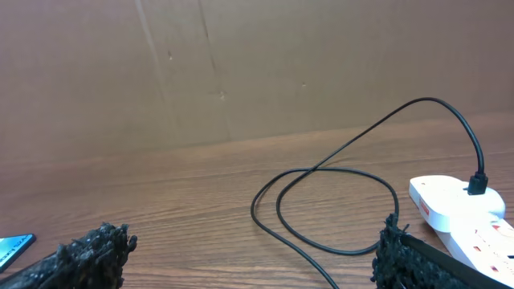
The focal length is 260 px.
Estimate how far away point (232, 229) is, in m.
0.376
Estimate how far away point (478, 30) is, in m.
0.504
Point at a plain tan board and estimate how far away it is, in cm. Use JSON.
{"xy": [324, 61], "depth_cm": 56.3}
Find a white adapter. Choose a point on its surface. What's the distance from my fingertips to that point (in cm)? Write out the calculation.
Where the fingertips would meet: at (254, 239), depth: about 9.5 cm
White adapter: at (464, 216), depth: about 26.4 cm
Ahead = object depth - fingertip depth = 26.4 - 9.5 = 16.9 cm
Right of the fingertips: about 21.5 cm
Down from the fingertips: about 4.0 cm
Distance = sqrt(ahead^2 + right^2 + down^2) = sqrt(16.9^2 + 21.5^2 + 4.0^2) = 27.6 cm
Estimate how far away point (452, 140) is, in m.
0.479
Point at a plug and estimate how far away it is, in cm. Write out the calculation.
Pixel: (479, 180)
Edges: (475, 194), (480, 173)
Size in the image = sqrt((480 - 475)^2 + (194 - 173)^2) = 22 px
Actual size: about 2.3 cm
Depth = focal length * actual size / size in the image = 260 * 2.3 / 22 = 27.2 cm
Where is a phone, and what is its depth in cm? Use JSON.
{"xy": [14, 244], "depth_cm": 41.9}
